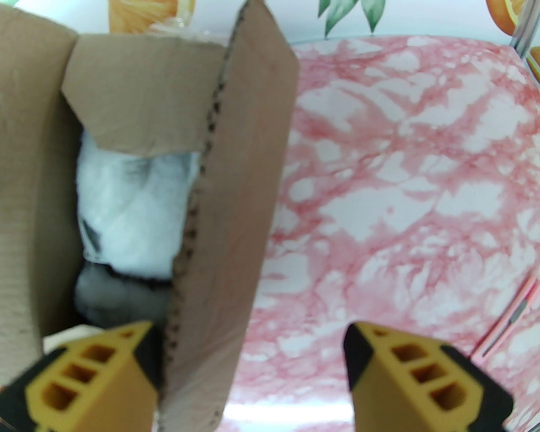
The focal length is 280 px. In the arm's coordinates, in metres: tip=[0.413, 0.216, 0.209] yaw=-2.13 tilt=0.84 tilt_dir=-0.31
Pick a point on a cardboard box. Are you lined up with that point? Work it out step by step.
Cardboard box: pixel (147, 95)
Where the gripper would land if it went straight down: (308, 310)
Gap right in the image ~ -0.050 m
Gap up in the image ~ 0.106 m
Image right, in the arm's axes = (cos(yaw), sin(yaw)) = (cos(-2.13), sin(-2.13)) = (-0.531, -0.848)
Image up, in the arm's axes = (-sin(yaw), cos(yaw)) = (0.848, -0.531)
Move = gap right * image right + gap up * image up = -0.050 * (-0.531, -0.848) + 0.106 * (0.848, -0.531) = (0.116, -0.014) m
New position = tip + move = (0.413, 0.216) + (0.116, -0.014) = (0.529, 0.202) m
Length of the move = sqrt(0.116**2 + (-0.014)**2) = 0.117 m
Lined up (within 0.02 m)? 0.117 >= 0.02, so no
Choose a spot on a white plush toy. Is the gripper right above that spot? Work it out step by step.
White plush toy: pixel (132, 198)
Where the gripper would land if it went straight down: (308, 310)
Gap right in the image ~ -0.082 m
Gap up in the image ~ 0.070 m
Image right, in the arm's axes = (cos(yaw), sin(yaw)) = (cos(-2.13), sin(-2.13)) = (-0.531, -0.848)
Image up, in the arm's axes = (-sin(yaw), cos(yaw)) = (0.848, -0.531)
Move = gap right * image right + gap up * image up = -0.082 * (-0.531, -0.848) + 0.070 * (0.848, -0.531) = (0.103, 0.032) m
New position = tip + move = (0.413, 0.216) + (0.103, 0.032) = (0.516, 0.248) m
Length of the move = sqrt(0.103**2 + 0.032**2) = 0.108 m
Lined up (within 0.02 m)? 0.108 >= 0.02, so no
